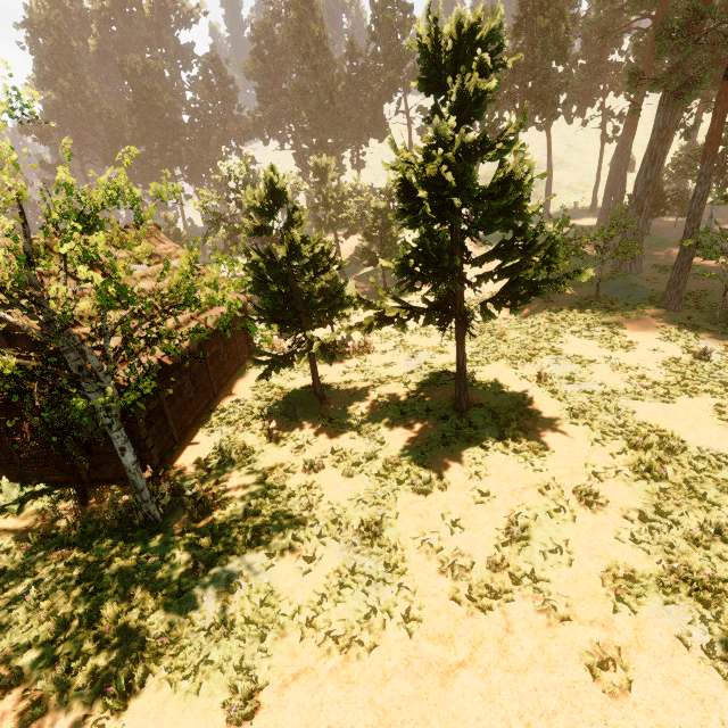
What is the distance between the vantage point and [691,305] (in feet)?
70.6

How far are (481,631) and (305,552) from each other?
4.39 m

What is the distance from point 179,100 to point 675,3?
65710mm

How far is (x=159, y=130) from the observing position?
56562mm

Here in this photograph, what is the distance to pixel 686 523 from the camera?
341 inches

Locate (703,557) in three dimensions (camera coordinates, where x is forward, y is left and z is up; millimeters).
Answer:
(7922, -7390, -4221)

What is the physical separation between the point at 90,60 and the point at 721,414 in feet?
344

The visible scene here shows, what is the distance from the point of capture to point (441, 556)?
8.63 m

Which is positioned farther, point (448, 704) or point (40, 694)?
point (40, 694)

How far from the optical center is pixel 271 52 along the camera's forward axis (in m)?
55.6

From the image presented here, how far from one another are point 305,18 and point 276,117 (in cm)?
1272

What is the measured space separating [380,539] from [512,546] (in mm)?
3188

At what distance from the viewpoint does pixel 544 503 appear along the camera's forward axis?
9531 mm

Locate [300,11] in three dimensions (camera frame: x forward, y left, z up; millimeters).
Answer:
(49531, 8591, 47906)

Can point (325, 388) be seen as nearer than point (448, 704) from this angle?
No

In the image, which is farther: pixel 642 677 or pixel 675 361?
pixel 675 361

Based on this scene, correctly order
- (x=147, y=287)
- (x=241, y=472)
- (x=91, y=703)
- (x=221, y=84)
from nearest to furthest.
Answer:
(x=91, y=703)
(x=241, y=472)
(x=147, y=287)
(x=221, y=84)

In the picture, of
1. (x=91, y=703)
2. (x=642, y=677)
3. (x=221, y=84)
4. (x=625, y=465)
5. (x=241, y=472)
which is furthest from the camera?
(x=221, y=84)

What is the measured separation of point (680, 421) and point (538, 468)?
17.5ft

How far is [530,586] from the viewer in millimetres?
7762

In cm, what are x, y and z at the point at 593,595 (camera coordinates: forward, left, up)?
(743, -468, -472)

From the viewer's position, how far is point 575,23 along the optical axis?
41281 mm

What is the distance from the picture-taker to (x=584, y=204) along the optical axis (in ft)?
183
